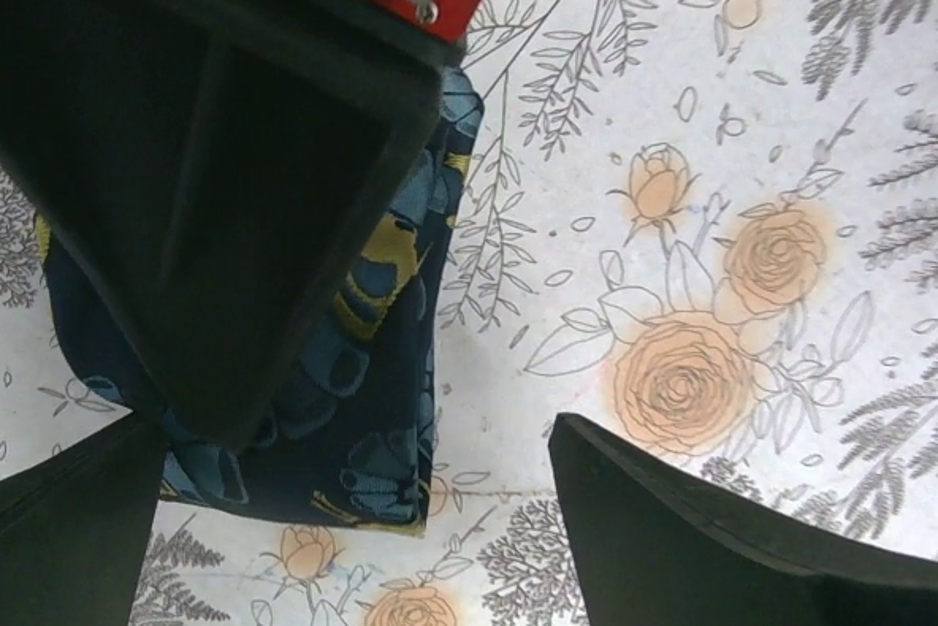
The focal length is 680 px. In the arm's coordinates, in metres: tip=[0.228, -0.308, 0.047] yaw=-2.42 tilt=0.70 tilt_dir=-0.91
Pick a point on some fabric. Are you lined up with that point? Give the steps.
Fabric: at (331, 469)
Spot straight below the gripper: (361, 424)
Offset right in the image ≈ -0.006 m
Offset up in the image ≈ -0.001 m
Image right, in the arm's axes = (cos(yaw), sin(yaw)) = (cos(-2.42), sin(-2.42)) = (-0.751, -0.661)
Image up, in the arm's axes = (-sin(yaw), cos(yaw)) = (0.661, -0.751)
Move = offset right × image right + offset up × image up = -0.006 × (-0.751, -0.661) + (-0.001) × (0.661, -0.751) = (0.004, 0.005) m
Target = tip + move = (0.228, -0.308) + (0.004, 0.005) = (0.232, -0.303) m
Length of the move = √(0.004² + 0.005²) = 0.006 m
Lined up (within 0.02 m)? 0.006 < 0.02, so yes
